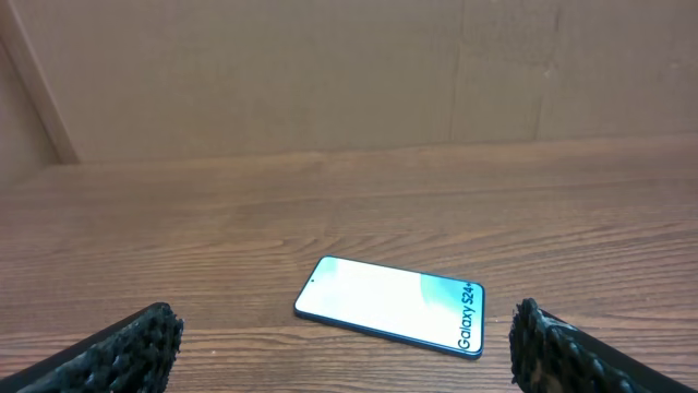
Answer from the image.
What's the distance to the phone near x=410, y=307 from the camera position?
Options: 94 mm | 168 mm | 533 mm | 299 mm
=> 299 mm
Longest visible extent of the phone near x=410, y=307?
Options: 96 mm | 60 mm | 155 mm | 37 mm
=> 155 mm
